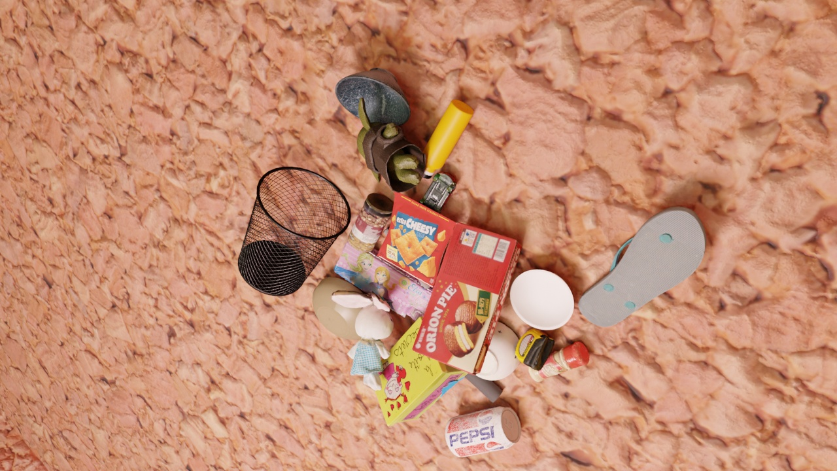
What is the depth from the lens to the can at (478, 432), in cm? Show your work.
Opposite edges: (445, 440), (520, 425)
Physical span parallel to the image plane ≈ 15.0 cm
Span in the image = sqrt((520 - 445)^2 + (440 - 425)^2) = 76 px
Focal length ≈ 600 px
Depth = focal length * physical span / span in the image = 600 * 15.0 / 76 = 118.4 cm
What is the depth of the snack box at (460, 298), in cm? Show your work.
Opposite edges: (489, 232), (445, 365)
Physical span parallel to the image plane ≈ 23.9 cm
Span in the image = sqrt((489 - 445)^2 + (365 - 232)^2) = 140 px
Depth = focal length * physical span / span in the image = 600 * 23.9 / 140 = 102.4 cm
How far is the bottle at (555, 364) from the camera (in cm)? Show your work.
Opposite edges: (529, 372), (588, 350)
Physical span parallel to the image plane ≈ 11.1 cm
Span in the image = sqrt((588 - 529)^2 + (372 - 350)^2) = 63 px
Depth = focal length * physical span / span in the image = 600 * 11.1 / 63 = 105.7 cm
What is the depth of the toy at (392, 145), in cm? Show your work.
Opposite edges: (358, 106), (424, 176)
Physical span parallel to the image plane ≈ 16.6 cm
Span in the image = sqrt((424 - 358)^2 + (176 - 106)^2) = 96 px
Depth = focal length * physical span / span in the image = 600 * 16.6 / 96 = 103.8 cm
